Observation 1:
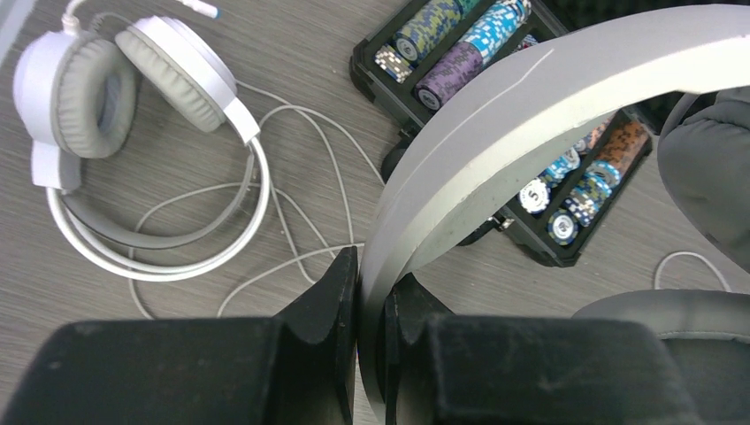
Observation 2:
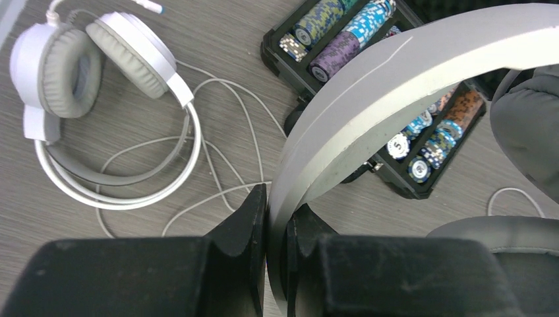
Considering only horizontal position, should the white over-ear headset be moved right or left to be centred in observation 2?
Right.
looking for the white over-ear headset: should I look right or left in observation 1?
Left.
